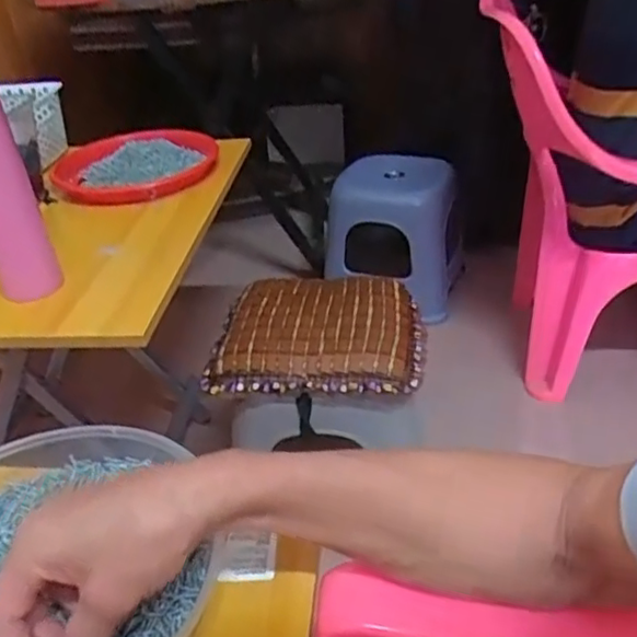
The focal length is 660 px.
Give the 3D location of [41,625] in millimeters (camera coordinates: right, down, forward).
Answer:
(-155, 172, 372)

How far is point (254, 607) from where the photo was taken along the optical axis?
0.410 m

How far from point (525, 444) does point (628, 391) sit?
0.751ft

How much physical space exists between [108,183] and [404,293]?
49.1 centimetres

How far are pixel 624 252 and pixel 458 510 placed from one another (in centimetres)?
90.6

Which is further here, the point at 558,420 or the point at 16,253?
the point at 558,420

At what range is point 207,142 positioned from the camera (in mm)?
1112

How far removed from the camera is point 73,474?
0.497 m

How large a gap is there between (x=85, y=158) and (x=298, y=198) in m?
1.086

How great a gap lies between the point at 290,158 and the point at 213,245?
14.65 inches

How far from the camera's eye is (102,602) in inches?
13.29

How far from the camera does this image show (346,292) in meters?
1.031

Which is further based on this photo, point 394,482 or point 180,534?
point 394,482

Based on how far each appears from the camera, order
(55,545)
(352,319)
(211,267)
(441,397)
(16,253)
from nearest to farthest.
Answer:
(55,545)
(16,253)
(352,319)
(441,397)
(211,267)

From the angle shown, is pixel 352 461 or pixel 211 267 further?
pixel 211 267

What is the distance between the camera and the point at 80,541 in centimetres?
33.6

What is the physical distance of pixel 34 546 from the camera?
1.099ft

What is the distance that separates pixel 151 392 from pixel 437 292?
0.746 m

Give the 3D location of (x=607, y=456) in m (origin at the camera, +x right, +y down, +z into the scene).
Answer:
(0.572, 0.274, 1.313)

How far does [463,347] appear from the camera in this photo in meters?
1.380

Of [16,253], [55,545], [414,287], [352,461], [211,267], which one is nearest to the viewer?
[55,545]

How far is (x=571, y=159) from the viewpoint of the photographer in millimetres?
1055

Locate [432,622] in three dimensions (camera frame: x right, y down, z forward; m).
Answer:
(0.068, 0.181, 0.396)
